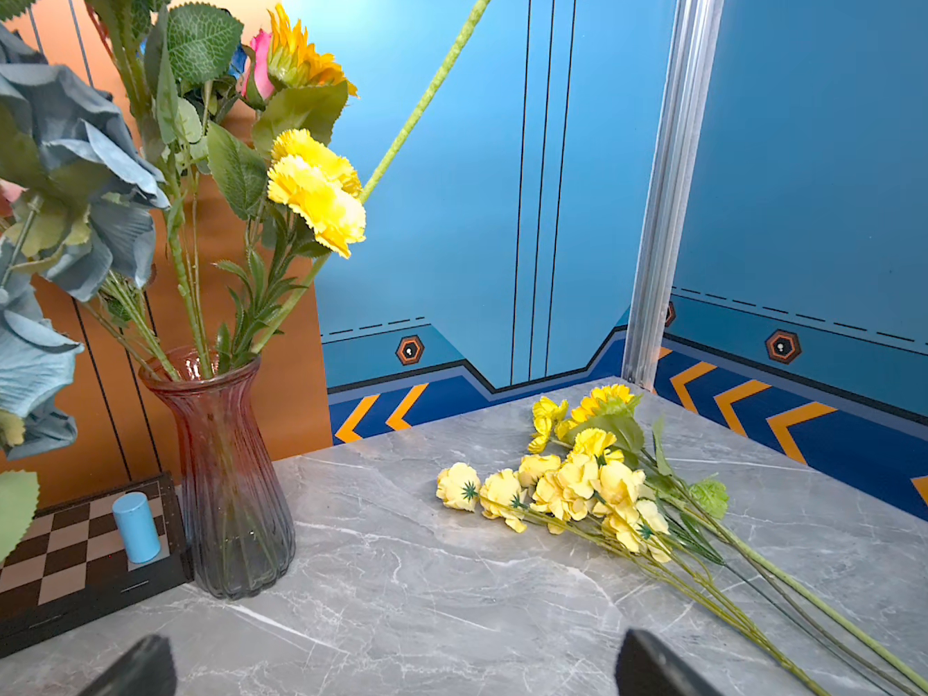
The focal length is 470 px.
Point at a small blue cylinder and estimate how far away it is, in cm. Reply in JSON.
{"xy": [136, 525], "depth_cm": 43.3}
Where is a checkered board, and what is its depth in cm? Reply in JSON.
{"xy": [34, 568], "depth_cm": 44.7}
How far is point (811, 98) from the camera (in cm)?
57.5
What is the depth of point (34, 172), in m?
0.18
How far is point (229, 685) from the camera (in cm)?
37.4
